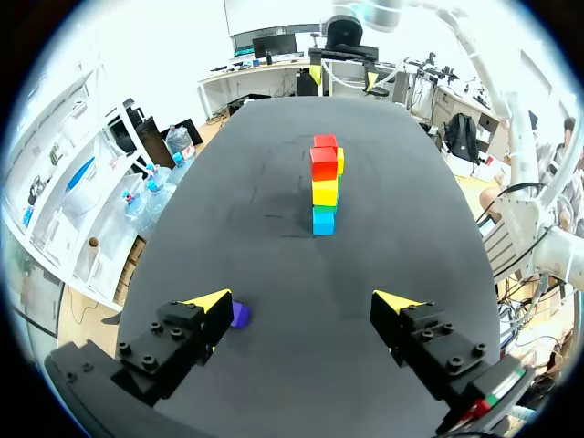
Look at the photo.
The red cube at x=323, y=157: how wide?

30 mm

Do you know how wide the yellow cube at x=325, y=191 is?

30 mm

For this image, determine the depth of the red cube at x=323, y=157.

215 mm

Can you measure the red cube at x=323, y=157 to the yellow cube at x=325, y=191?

41 mm

